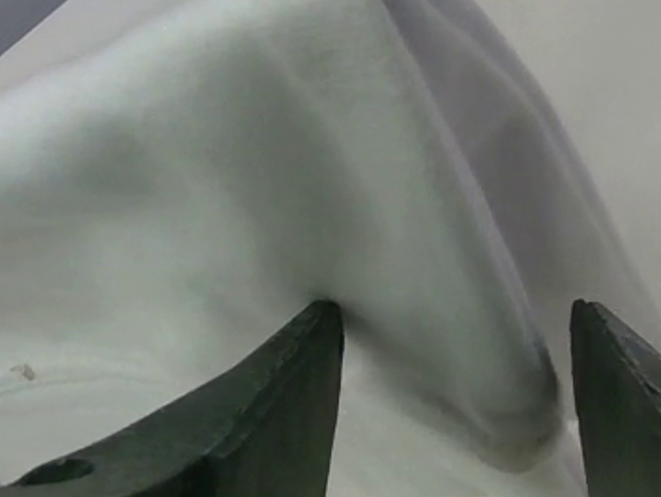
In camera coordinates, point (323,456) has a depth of thirteen centimetres.
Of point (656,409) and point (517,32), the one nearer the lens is point (656,409).
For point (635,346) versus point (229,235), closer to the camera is point (635,346).
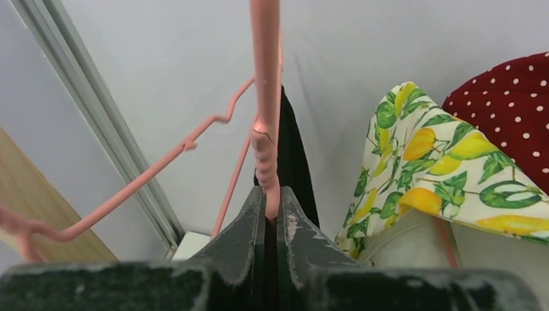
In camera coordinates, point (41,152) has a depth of forty-two centimetres.
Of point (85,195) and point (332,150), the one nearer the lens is point (332,150).
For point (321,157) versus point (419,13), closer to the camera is point (419,13).
